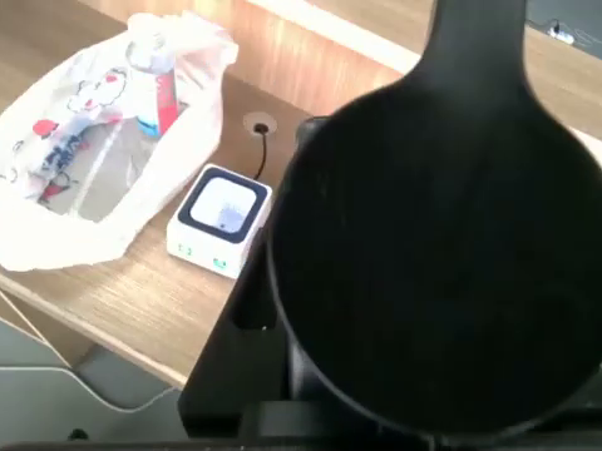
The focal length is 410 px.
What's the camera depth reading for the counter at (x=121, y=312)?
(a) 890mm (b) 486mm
(b) 486mm
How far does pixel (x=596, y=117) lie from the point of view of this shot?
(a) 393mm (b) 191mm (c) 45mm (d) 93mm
(a) 393mm
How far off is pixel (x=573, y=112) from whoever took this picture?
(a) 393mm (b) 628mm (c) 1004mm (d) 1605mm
(a) 393mm
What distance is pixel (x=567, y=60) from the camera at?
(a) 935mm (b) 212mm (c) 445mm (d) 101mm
(c) 445mm
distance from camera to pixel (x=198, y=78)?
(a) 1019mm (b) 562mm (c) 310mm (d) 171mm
(b) 562mm
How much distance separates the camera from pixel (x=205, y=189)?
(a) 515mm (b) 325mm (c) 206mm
(a) 515mm
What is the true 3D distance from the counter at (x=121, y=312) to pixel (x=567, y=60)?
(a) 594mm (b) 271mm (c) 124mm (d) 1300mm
(a) 594mm
